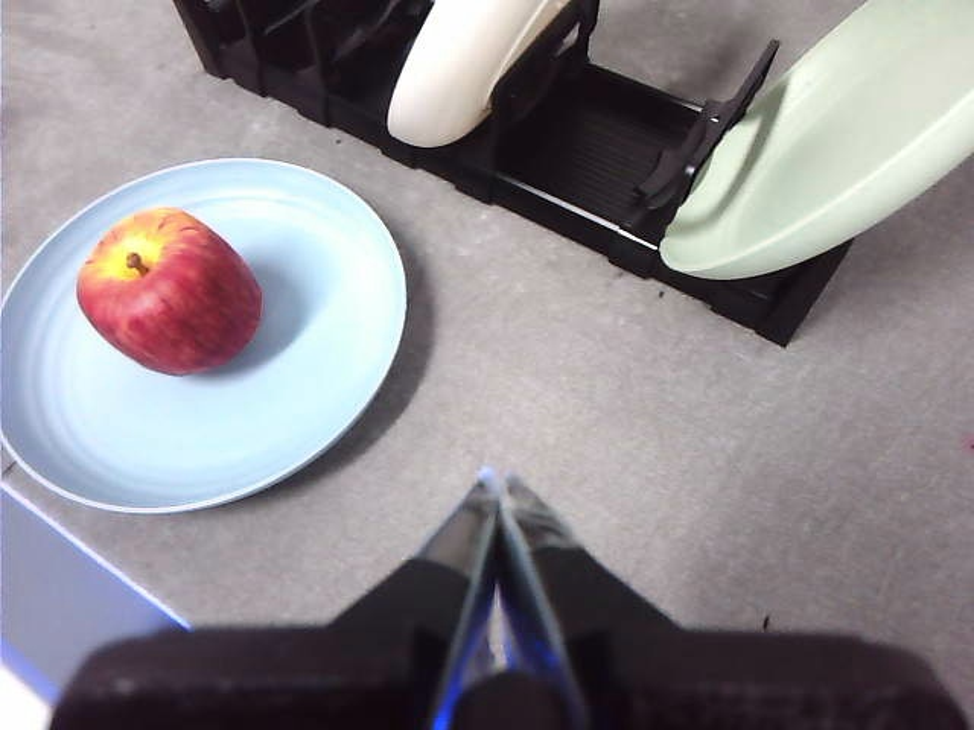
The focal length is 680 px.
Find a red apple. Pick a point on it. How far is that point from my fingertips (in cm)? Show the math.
Where the fingertips would meet: pixel (498, 495), depth ~ 13.4 cm
Red apple: pixel (169, 291), depth ~ 28.8 cm
Ahead = object depth - fingertip depth = 28.8 - 13.4 = 15.4 cm
Right of the fingertips ~ -13.7 cm
Down from the fingertips ~ -5.6 cm
Distance = sqrt(ahead**2 + right**2 + down**2) = sqrt(15.4**2 + (-13.7)**2 + (-5.6)**2) = 21.4 cm
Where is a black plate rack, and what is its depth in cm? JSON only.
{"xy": [580, 145], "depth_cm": 41.0}
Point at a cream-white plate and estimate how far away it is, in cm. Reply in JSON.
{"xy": [455, 61], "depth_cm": 27.0}
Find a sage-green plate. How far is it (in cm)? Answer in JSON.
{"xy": [828, 151], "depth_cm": 32.7}
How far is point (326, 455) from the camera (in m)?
0.32
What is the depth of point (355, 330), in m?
0.35
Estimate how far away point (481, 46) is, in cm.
27.1
